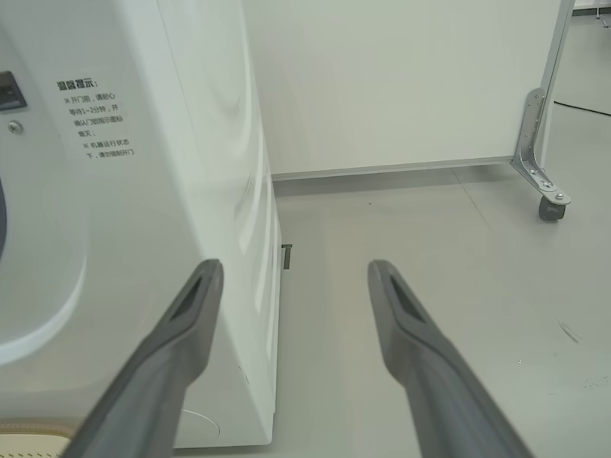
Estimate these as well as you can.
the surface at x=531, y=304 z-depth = 630 mm
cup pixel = Not in the image
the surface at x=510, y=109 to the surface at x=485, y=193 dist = 191 mm
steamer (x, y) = Can't see any steamer
